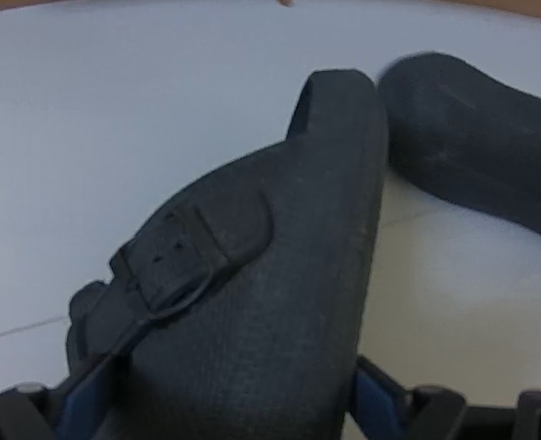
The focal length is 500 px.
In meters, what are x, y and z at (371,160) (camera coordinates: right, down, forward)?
(0.033, -0.020, 0.158)

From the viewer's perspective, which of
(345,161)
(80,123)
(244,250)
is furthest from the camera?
(80,123)

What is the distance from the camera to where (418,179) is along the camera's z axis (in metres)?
0.32

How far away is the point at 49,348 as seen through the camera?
210 millimetres

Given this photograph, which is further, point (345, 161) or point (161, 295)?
point (345, 161)

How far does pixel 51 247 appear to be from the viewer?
0.23 m

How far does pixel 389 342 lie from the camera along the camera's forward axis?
0.896ft

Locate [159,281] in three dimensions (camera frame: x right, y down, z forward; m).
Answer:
(-0.029, 0.016, 0.127)

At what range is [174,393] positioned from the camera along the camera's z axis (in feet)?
0.37

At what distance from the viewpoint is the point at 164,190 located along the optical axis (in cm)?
26.7

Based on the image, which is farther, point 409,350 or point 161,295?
point 409,350

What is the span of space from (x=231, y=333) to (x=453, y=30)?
17.73 inches

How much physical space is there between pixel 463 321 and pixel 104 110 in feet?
0.86

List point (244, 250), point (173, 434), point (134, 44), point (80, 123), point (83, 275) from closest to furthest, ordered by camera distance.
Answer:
point (173, 434) < point (244, 250) < point (83, 275) < point (80, 123) < point (134, 44)

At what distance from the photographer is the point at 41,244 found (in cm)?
23.1

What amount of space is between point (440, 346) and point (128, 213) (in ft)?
0.66

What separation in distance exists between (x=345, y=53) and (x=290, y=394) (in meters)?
0.32

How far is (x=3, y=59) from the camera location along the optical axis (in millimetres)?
270

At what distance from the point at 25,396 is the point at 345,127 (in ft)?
0.42

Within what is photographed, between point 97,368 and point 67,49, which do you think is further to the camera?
point 67,49

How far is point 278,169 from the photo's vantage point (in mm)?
153

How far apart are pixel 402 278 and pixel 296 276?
0.19 metres

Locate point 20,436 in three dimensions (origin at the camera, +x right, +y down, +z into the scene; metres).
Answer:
(-0.042, 0.037, 0.070)
